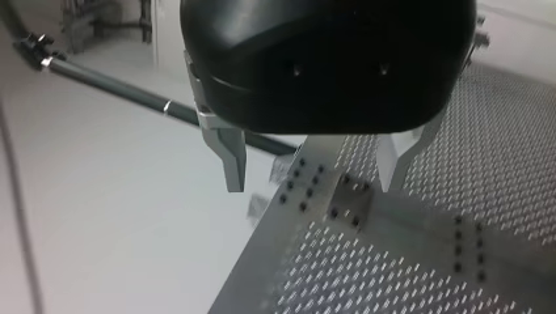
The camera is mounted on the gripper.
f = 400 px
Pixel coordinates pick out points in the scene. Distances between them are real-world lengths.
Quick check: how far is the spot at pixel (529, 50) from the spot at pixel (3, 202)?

Close to 1.87 m.

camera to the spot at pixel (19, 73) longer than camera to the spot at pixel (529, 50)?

yes

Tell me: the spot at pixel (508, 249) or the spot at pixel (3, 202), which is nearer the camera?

It looks like the spot at pixel (508, 249) is nearer.

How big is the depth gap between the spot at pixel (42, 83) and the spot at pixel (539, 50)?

The spot at pixel (42, 83) sits 0.40 m further back.

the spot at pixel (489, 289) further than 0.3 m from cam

yes

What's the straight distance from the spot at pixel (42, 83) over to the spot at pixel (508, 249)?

About 1.96 m apart.

